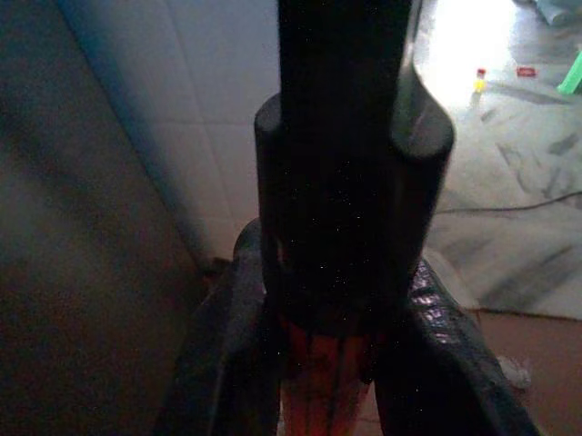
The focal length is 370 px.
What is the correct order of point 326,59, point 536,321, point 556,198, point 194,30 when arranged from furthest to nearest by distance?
point 556,198 > point 536,321 > point 194,30 > point 326,59

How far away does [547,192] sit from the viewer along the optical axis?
107.3cm

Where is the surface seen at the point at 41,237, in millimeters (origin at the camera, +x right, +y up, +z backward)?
(-275, -23, -402)

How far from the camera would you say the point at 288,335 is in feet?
0.218

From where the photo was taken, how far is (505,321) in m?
0.831

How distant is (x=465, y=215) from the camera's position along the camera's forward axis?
1.041 metres

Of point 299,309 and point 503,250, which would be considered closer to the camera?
point 299,309

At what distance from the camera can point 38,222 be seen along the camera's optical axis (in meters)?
0.397

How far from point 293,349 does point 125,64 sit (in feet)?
1.941

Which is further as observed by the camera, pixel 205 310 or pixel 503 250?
pixel 503 250

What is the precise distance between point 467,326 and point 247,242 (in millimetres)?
45

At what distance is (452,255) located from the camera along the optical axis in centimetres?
95.8

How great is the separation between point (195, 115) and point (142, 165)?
11.3cm

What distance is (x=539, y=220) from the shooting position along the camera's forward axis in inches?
39.57

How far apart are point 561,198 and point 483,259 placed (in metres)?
0.338

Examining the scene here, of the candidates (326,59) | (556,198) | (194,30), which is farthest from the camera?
(556,198)

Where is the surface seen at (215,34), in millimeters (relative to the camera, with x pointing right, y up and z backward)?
(-104, 237, -481)

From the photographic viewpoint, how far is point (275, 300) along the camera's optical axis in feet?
0.208

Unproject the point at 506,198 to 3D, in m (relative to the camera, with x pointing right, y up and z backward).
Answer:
(0.608, 0.052, -1.072)

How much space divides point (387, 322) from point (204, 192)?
696 millimetres

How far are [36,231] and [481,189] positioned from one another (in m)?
1.096

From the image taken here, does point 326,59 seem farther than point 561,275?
No

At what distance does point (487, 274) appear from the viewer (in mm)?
910
